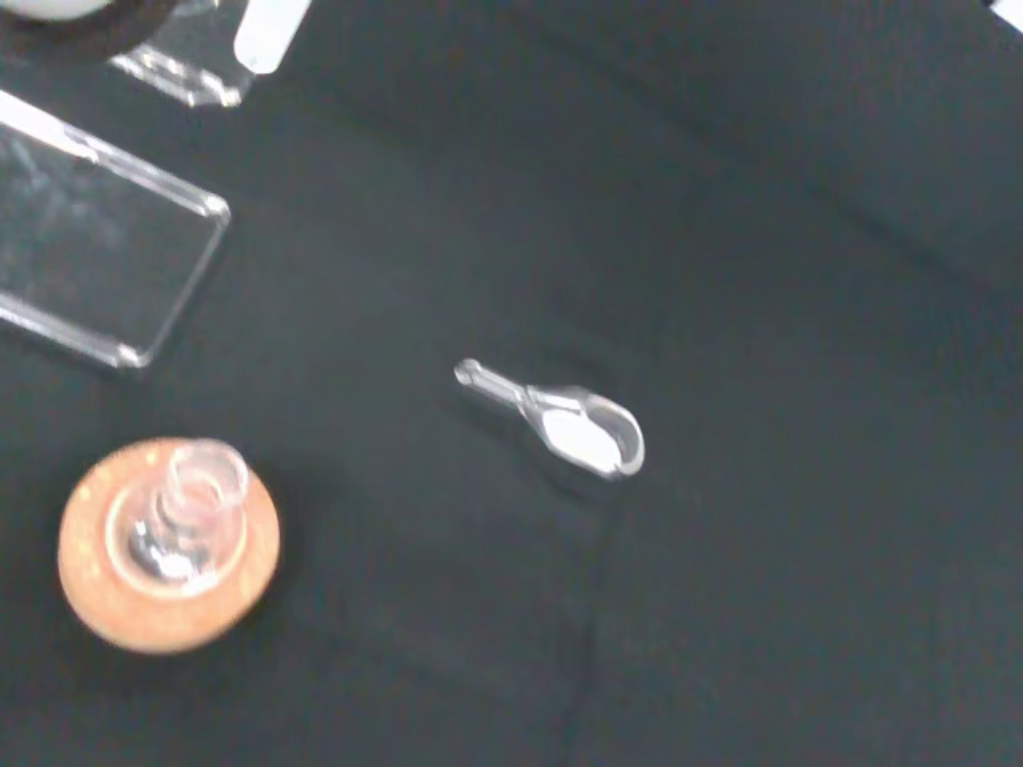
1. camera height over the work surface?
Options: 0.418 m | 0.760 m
0.418 m
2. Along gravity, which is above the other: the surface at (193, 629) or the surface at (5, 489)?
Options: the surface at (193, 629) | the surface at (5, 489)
the surface at (193, 629)
